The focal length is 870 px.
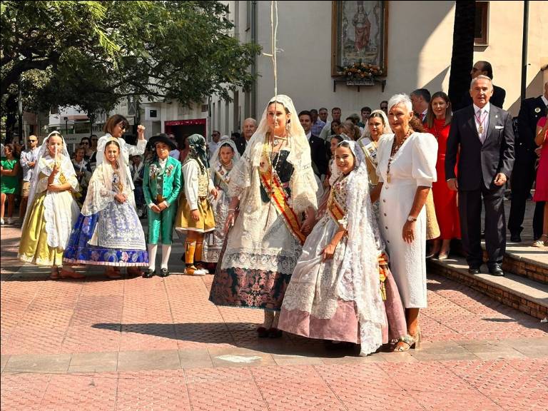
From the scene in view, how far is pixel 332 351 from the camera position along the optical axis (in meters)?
6.77

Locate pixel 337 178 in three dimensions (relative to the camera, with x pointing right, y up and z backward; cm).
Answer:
(50, 21, -680)

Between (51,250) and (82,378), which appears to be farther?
(51,250)

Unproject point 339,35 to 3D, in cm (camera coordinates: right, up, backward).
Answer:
(177, 461, -2353)

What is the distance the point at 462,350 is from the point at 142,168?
35.3 feet

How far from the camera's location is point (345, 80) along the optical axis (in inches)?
969

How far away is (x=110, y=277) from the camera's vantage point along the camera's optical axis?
10.8 m

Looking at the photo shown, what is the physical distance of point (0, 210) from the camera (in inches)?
731

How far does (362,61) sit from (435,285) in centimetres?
1530

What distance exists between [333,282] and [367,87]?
739 inches

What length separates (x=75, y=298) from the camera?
9.38 meters

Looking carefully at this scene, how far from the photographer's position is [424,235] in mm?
6809

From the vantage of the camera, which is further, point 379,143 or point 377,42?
point 377,42

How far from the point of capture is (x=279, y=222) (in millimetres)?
7109

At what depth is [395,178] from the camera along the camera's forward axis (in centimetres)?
684

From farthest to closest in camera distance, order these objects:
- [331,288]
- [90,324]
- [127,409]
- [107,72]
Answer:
1. [107,72]
2. [90,324]
3. [331,288]
4. [127,409]

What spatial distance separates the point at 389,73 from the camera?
942 inches

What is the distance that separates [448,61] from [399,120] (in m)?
15.5

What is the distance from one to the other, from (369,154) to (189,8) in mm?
10288

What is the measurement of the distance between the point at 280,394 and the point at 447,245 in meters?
5.42

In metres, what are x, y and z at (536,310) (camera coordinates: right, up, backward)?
(2.41, -0.96, -7.96)

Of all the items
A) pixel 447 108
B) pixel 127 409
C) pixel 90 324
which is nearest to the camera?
pixel 127 409

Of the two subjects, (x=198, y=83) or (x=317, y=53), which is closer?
(x=198, y=83)
